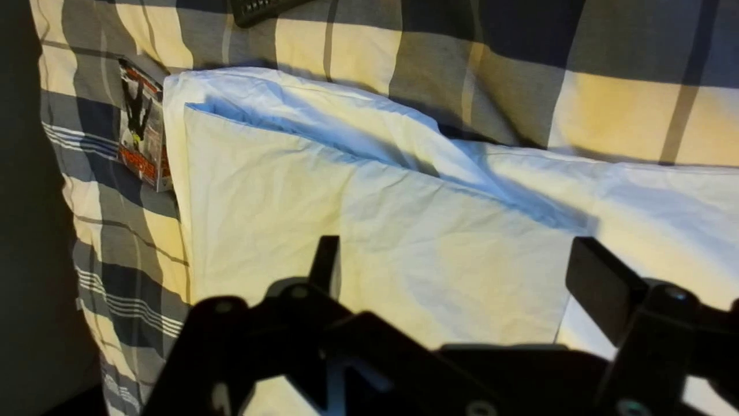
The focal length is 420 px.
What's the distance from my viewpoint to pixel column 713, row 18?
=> It's roughly 9.7 in from the lens.
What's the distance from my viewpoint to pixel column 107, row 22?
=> It's roughly 24.7 in from the lens.
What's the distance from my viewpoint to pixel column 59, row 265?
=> It's roughly 45.0 in from the lens.
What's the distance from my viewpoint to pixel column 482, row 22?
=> It's roughly 12.6 in from the lens.
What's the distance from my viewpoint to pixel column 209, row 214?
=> It's roughly 19.2 in from the lens.
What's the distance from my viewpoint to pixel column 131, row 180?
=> It's roughly 27.0 in from the lens.
